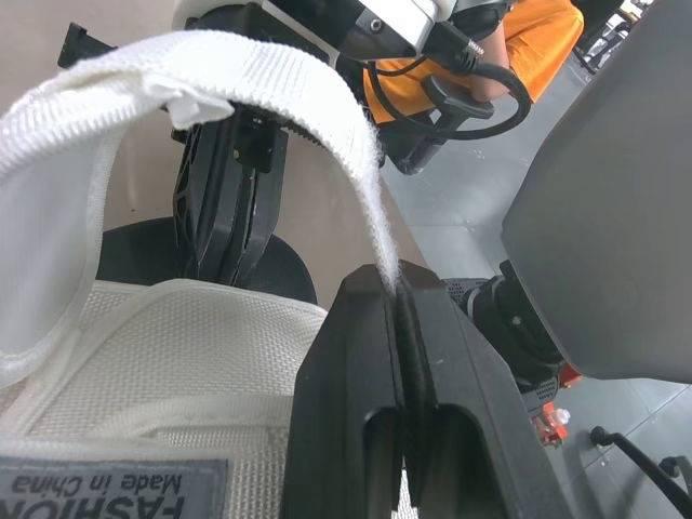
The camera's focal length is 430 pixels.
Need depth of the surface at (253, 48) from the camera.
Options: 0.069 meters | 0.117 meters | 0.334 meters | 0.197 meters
0.069 meters
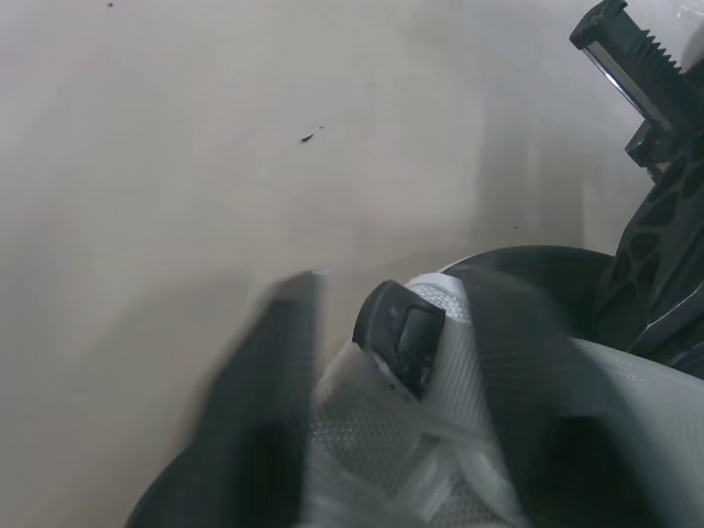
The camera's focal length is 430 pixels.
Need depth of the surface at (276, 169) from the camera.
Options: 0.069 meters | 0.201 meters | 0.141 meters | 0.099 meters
0.141 meters
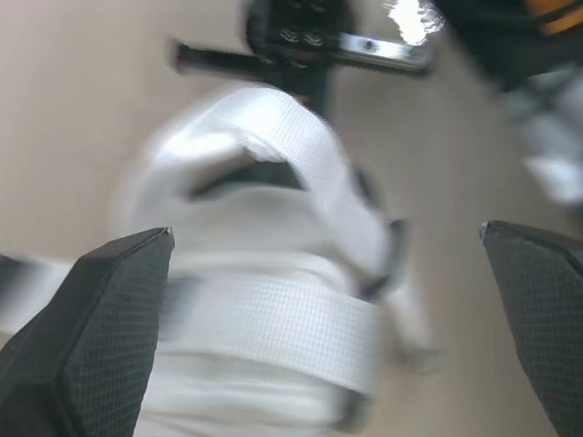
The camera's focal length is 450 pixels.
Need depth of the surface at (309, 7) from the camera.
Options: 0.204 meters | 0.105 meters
0.204 meters
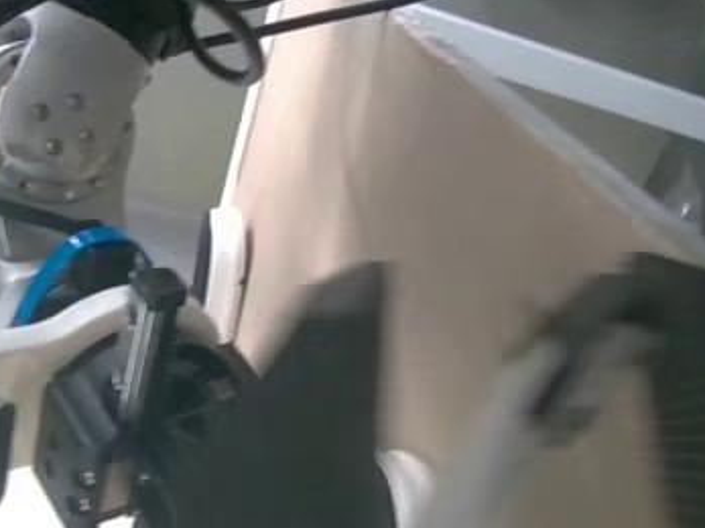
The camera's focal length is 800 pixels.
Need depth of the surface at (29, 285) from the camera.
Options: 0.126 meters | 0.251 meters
0.251 meters
